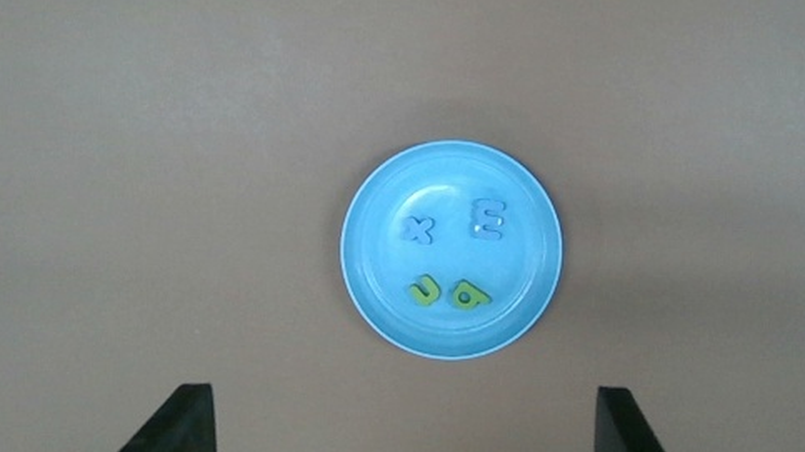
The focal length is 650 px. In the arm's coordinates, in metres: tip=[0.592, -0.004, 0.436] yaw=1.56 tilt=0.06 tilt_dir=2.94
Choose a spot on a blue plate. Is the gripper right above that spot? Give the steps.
Blue plate: at (452, 237)
Spot straight below the gripper: (429, 234)
Error right in the picture ≈ 0.020 m
Error up in the picture ≈ -0.004 m
Picture right, in the arm's axes = (cos(yaw), sin(yaw)) = (cos(1.56), sin(1.56)) = (0.011, 1.000)
Picture up, in the arm's axes = (-sin(yaw), cos(yaw)) = (-1.000, 0.011)
Move = error right × picture right + error up × picture up = 0.020 × (0.011, 1.000) + (-0.004) × (-1.000, 0.011) = (0.004, 0.020) m
Target = tip + move = (0.592, -0.004) + (0.004, 0.020) = (0.596, 0.016) m
Distance to move = √(0.004² + 0.020²) = 0.02040 m
Lined up (within 0.02 m)? 0.02040 ≥ 0.02, so no
